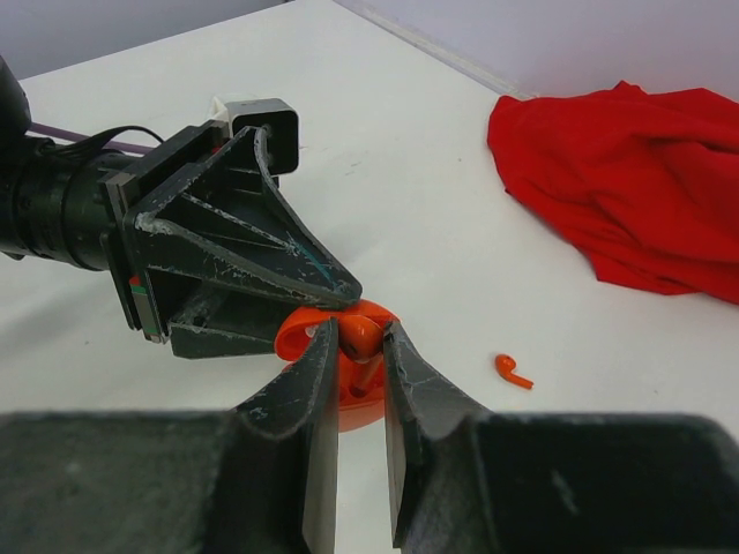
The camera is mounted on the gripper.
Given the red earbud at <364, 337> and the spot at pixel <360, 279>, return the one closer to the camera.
red earbud at <364, 337>

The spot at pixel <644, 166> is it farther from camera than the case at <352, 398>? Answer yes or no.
Yes

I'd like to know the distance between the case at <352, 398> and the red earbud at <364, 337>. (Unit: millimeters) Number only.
23

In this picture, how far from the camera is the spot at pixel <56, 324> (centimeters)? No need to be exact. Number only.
32

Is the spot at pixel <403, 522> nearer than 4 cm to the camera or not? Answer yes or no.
No

